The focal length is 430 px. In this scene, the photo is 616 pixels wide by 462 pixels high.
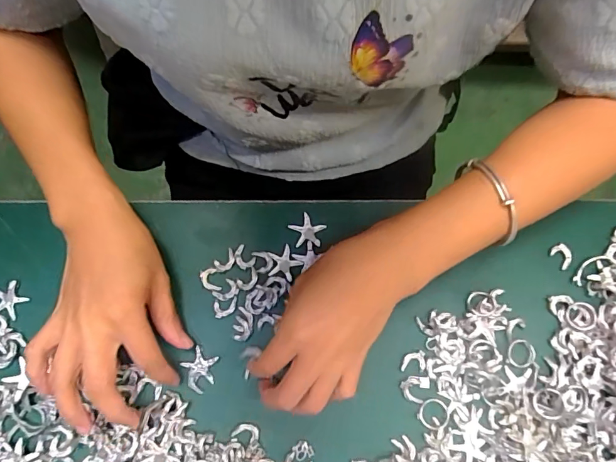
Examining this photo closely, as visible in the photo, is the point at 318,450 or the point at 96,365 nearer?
the point at 96,365

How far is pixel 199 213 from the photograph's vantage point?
351 millimetres

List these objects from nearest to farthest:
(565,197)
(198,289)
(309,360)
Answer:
(309,360) < (565,197) < (198,289)

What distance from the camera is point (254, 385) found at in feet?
1.06

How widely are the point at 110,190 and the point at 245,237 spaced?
0.10 meters

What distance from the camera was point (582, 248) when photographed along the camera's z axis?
0.34 meters

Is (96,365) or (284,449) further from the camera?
(284,449)

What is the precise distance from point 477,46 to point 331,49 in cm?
11.6

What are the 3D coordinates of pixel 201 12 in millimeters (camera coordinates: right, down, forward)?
(-57, -116, 230)

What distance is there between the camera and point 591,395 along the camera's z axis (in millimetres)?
308

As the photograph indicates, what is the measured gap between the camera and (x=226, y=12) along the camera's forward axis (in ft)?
0.76

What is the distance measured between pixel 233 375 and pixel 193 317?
0.174ft

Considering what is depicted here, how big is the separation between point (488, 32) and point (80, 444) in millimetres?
400

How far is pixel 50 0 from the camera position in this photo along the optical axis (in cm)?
31.1

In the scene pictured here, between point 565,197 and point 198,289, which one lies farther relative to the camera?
point 198,289

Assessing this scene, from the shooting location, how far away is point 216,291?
0.34 meters

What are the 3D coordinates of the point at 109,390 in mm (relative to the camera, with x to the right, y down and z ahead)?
(-126, 101, 272)

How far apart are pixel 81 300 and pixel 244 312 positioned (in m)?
0.11

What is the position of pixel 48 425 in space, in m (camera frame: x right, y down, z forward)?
(-0.189, 0.142, 0.313)

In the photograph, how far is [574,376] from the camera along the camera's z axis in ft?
1.03

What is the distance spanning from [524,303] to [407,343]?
0.316 feet

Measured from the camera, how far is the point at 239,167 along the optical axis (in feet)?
1.55

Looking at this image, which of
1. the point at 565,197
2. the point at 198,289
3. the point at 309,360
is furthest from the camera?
the point at 198,289
